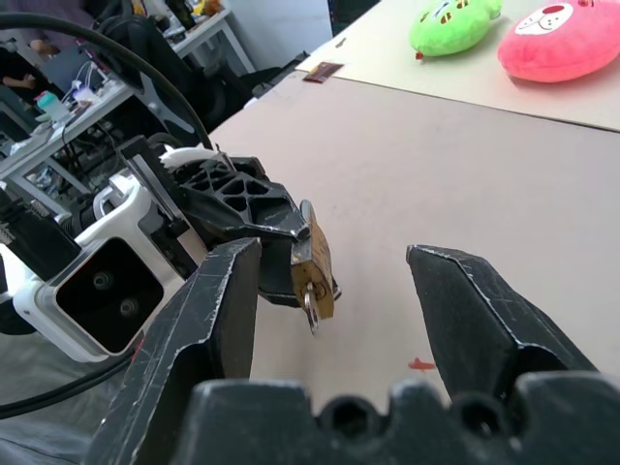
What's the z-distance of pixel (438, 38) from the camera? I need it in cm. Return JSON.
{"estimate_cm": 43.1}
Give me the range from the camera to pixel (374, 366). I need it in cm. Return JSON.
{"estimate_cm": 22.9}
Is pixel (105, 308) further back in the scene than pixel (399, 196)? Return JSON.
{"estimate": false}
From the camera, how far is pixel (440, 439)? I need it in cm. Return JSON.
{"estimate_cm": 5.1}
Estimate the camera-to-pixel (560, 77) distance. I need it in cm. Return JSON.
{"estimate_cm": 31.4}
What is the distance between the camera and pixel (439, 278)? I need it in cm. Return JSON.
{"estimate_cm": 8.8}
